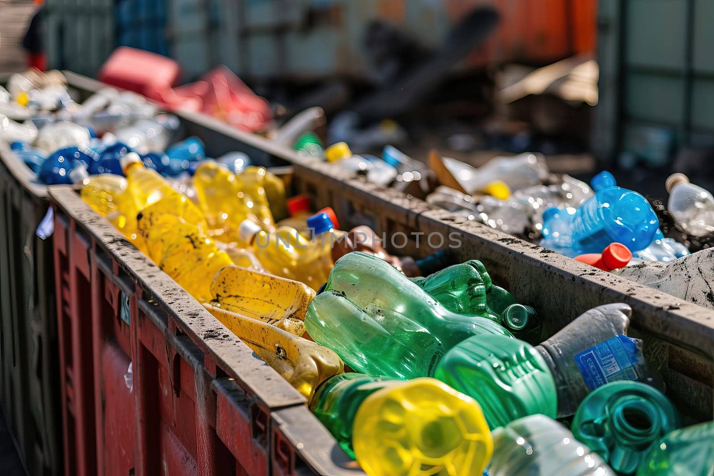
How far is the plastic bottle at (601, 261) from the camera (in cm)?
236.3
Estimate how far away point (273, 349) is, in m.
1.94
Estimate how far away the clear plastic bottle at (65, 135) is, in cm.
536.3
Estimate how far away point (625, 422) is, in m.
1.62
